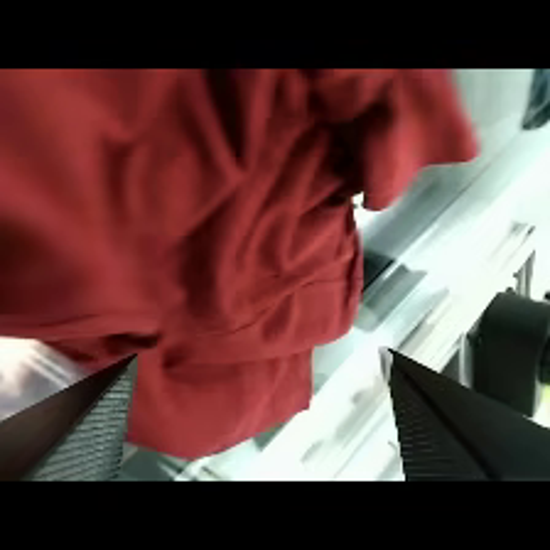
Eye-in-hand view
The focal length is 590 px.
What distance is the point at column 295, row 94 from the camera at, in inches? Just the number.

14.2

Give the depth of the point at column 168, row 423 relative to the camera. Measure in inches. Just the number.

13.5

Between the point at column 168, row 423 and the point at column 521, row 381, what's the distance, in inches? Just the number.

18.2

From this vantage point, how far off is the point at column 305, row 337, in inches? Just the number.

16.6

